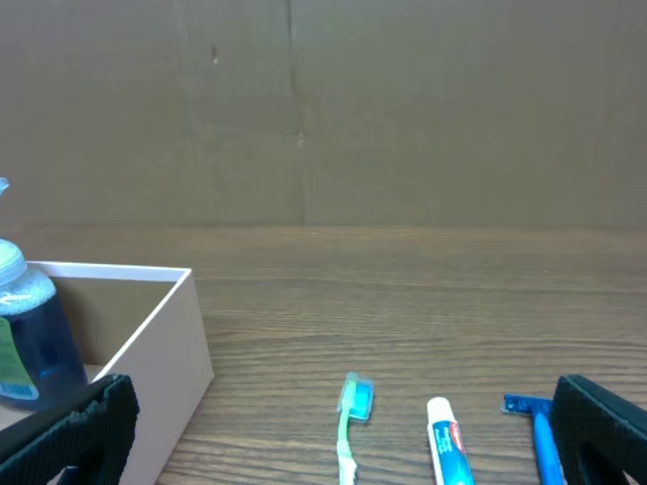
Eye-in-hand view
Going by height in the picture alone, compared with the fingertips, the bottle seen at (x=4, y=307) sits higher.
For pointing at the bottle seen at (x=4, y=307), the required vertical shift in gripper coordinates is down.
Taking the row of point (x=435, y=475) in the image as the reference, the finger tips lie above it.
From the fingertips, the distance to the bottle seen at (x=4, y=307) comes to 30 centimeters.
